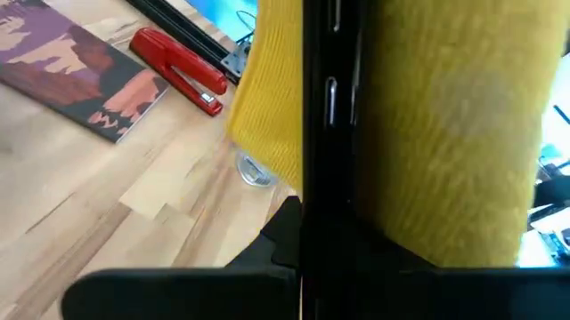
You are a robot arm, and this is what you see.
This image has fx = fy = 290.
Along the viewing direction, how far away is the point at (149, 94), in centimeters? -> Approximately 45.7 cm.
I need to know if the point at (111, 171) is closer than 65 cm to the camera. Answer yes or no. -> Yes.
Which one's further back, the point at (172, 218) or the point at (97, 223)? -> The point at (172, 218).
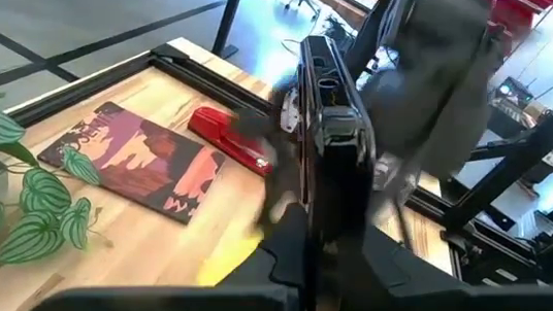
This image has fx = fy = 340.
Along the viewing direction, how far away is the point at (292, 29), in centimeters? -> Approximately 397.2 cm.
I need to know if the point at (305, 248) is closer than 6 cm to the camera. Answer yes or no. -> No.
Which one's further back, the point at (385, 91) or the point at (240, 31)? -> The point at (240, 31).
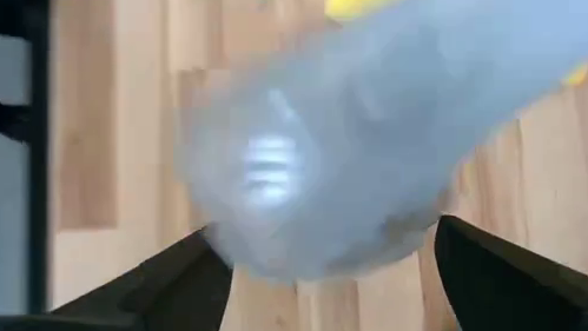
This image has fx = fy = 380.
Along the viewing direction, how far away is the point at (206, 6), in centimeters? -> Approximately 31.3 cm.
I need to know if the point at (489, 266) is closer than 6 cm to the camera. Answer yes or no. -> No.
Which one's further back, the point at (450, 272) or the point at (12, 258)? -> The point at (12, 258).
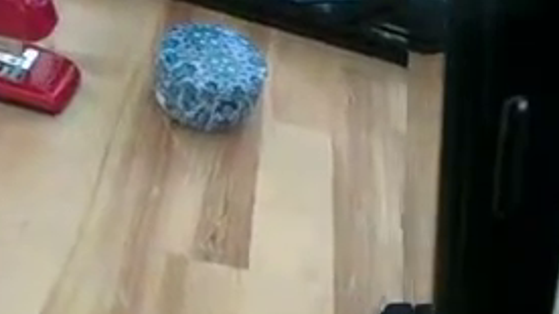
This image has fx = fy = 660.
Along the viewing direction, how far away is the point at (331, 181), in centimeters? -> Approximately 42.9 cm.
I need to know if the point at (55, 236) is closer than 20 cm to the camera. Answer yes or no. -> No.
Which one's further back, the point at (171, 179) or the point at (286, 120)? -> The point at (286, 120).
